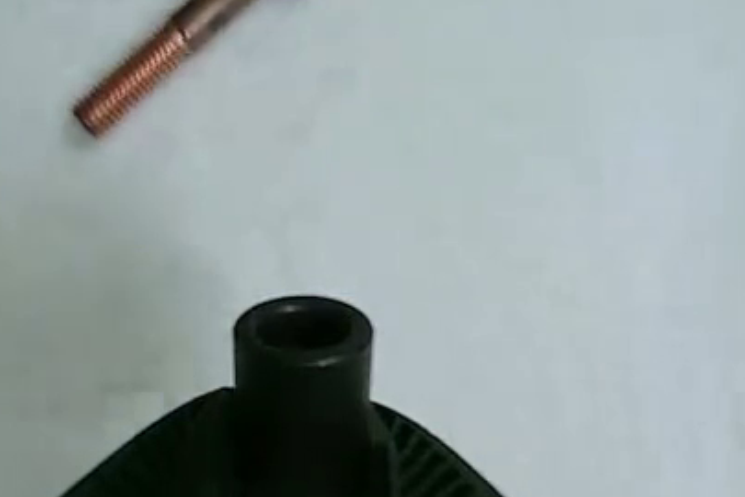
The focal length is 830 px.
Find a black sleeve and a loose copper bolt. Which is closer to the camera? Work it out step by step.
Black sleeve: pixel (306, 416), depth ≈ 11.6 cm
Loose copper bolt: pixel (205, 11), depth ≈ 18.9 cm
Depths: 11.6 < 18.9
Closer: black sleeve
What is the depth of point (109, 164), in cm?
19.1
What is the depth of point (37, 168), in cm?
19.0
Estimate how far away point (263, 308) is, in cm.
12.6
